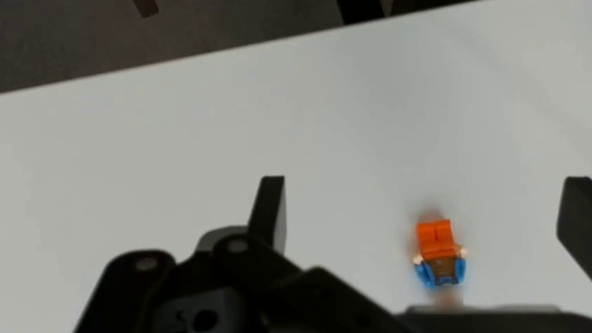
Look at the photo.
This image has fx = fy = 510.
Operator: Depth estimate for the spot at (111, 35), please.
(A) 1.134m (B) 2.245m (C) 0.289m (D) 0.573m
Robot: A
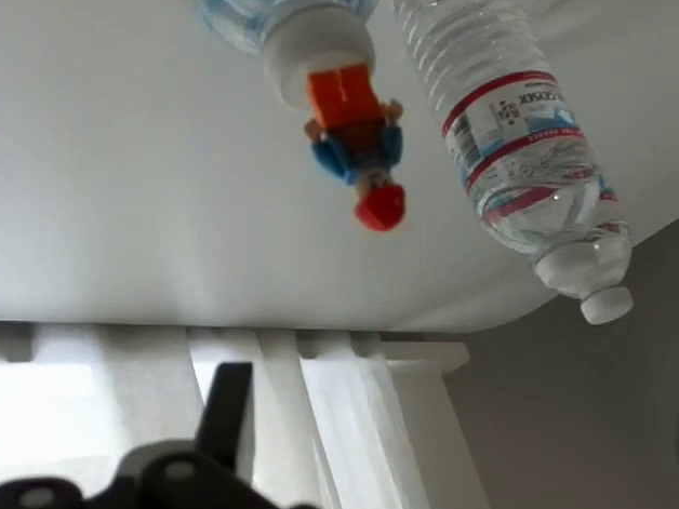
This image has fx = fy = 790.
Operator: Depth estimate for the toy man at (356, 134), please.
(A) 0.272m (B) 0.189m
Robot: B
